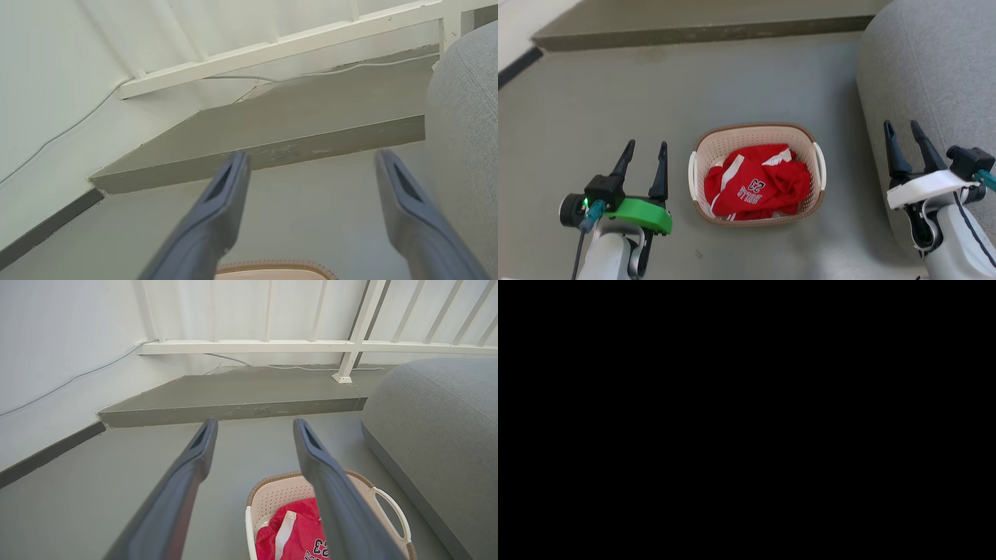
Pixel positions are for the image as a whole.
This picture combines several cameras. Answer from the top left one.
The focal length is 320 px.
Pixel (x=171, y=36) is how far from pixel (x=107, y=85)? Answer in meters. 0.215
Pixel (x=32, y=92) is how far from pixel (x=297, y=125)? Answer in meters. 0.628
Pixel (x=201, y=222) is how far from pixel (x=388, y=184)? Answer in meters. 0.053
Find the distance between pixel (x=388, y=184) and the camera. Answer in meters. 0.087
